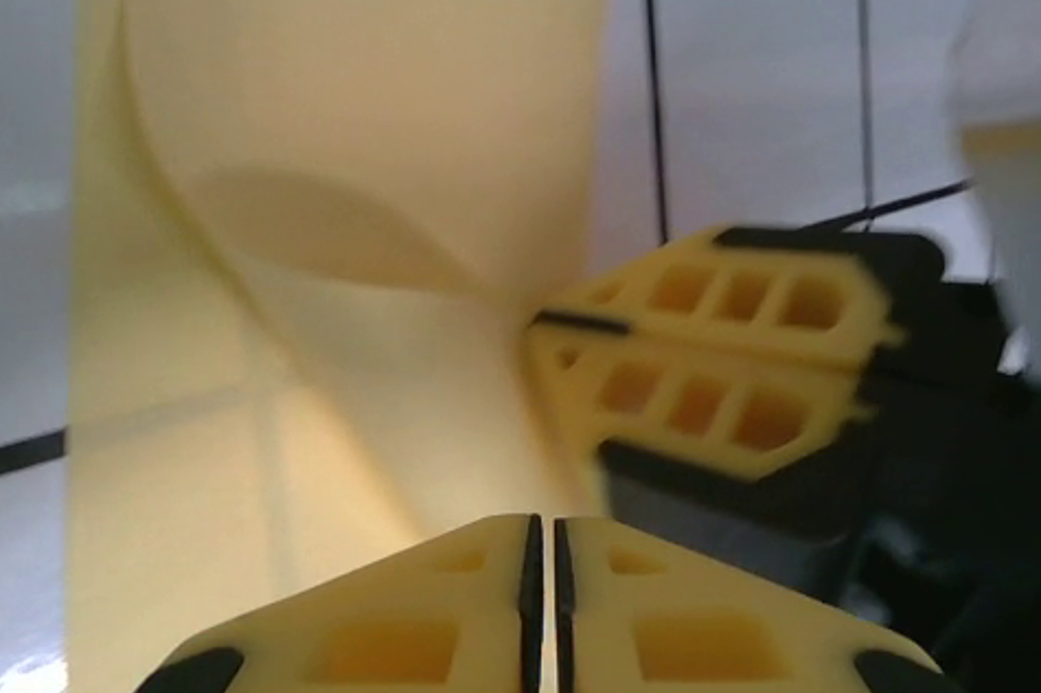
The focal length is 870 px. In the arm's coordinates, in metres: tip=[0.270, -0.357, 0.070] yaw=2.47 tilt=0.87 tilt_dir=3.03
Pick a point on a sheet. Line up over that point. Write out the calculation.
Sheet: pixel (356, 126)
Going straight down, the gripper lands at: (280, 446)
Gap right in the picture ≈ 0.014 m
Gap up in the picture ≈ 0.050 m
Picture right, in the arm's axes = (cos(yaw), sin(yaw)) = (cos(2.47), sin(2.47)) = (-0.783, 0.622)
Picture up, in the arm's axes = (-sin(yaw), cos(yaw)) = (-0.622, -0.783)
Move = gap right · picture right + gap up · picture up = 0.014 · (-0.783, 0.622) + 0.050 · (-0.622, -0.783) = (-0.042, -0.030) m
New position = tip + move = (0.270, -0.357) + (-0.042, -0.030) = (0.228, -0.387) m
Distance to move = √((-0.042)² + (-0.030)²) = 0.052 m
Already lined up (within 0.02 m)? 0.052 ≥ 0.02, so no
